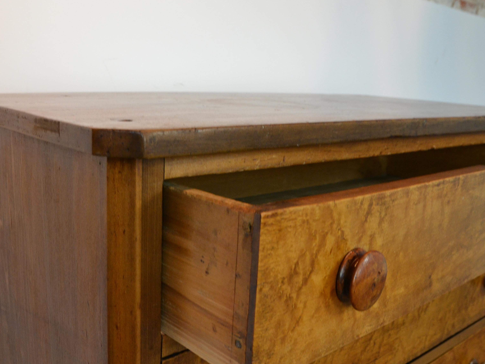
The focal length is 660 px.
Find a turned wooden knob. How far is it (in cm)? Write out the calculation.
Pixel: (361, 278)
Endpoints: (353, 307), (369, 251)
Size in the image = sqrt((369 - 353)**2 + (307 - 251)**2) = 58 px
Actual size ~ 5.4 cm
Distance from the camera = focal length * actual size / size in the image = 660 * 5.4 / 58 = 61.4 cm
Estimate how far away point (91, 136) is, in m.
0.575
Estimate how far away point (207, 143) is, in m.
0.618
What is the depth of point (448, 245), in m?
0.711
